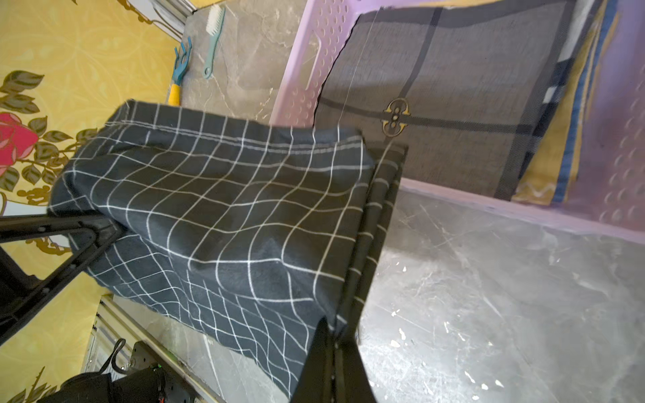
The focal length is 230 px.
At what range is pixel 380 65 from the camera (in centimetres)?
26.8

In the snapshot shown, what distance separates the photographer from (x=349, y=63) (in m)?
0.284

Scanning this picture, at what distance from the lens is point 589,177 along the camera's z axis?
8.12 inches

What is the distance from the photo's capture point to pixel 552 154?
0.203 m

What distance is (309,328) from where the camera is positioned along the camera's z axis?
99mm

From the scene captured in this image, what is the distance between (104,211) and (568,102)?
37.5cm

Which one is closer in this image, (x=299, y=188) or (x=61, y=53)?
(x=299, y=188)

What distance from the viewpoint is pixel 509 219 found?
228 millimetres

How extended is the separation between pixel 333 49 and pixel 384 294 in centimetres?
33.1

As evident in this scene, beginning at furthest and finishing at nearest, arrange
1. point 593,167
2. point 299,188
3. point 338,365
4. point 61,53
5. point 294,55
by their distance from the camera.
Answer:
1. point 61,53
2. point 294,55
3. point 593,167
4. point 299,188
5. point 338,365

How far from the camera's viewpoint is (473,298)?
23.1cm

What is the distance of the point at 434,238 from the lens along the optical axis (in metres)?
0.256

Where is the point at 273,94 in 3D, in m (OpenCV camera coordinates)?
(-0.098, -0.183, 0.411)

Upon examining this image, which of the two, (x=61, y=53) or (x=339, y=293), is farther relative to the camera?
(x=61, y=53)

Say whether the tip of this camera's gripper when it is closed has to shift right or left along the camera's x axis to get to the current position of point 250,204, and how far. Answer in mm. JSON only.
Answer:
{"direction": "left", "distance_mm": 45}

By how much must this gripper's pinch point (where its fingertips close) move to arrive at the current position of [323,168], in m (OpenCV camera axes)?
(-0.003, -0.070, 0.043)

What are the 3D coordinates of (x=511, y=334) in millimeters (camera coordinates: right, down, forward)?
(174, 117, 214)

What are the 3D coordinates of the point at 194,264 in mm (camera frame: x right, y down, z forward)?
(-67, 29, 113)

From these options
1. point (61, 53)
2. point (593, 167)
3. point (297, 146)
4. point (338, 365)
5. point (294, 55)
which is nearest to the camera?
point (338, 365)

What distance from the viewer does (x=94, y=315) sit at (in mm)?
569

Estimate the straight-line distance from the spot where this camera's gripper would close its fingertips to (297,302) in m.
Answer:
0.017

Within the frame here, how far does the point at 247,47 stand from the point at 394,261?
19.06 inches

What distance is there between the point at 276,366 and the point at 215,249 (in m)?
0.089

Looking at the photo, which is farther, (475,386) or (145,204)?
(475,386)

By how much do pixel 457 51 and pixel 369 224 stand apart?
0.787 ft

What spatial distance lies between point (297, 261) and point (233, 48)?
0.557 m

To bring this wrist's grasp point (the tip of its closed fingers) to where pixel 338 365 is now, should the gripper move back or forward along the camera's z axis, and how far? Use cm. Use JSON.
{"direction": "back", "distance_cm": 2.5}
